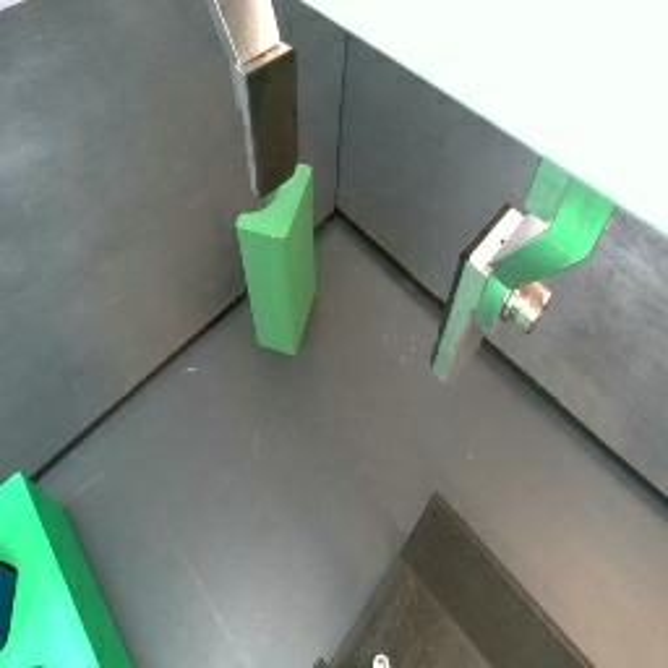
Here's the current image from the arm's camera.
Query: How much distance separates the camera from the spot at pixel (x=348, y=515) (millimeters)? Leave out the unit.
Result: 281
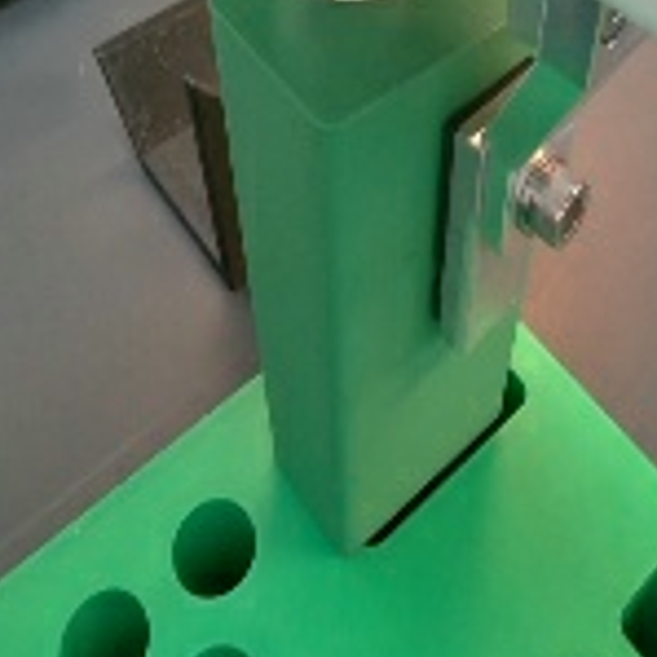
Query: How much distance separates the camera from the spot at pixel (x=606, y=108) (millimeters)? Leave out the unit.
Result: 340
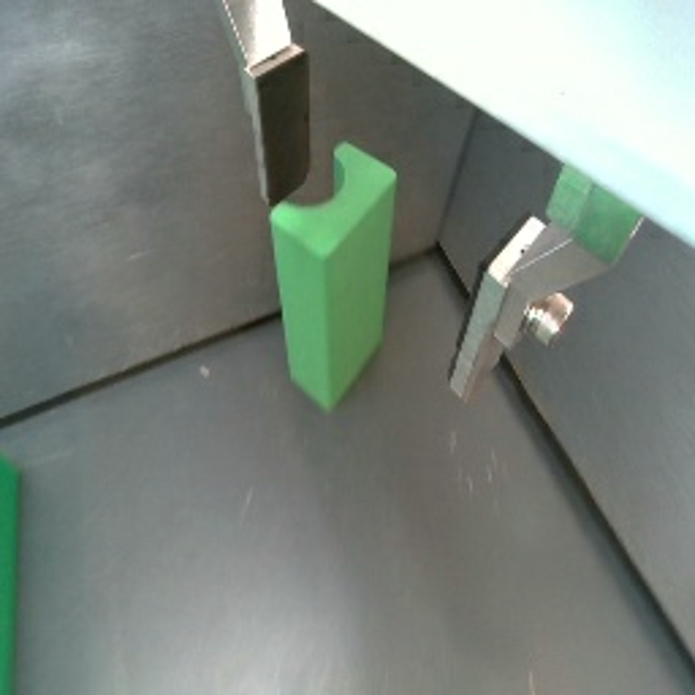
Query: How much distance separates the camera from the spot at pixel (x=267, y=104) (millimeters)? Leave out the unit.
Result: 119
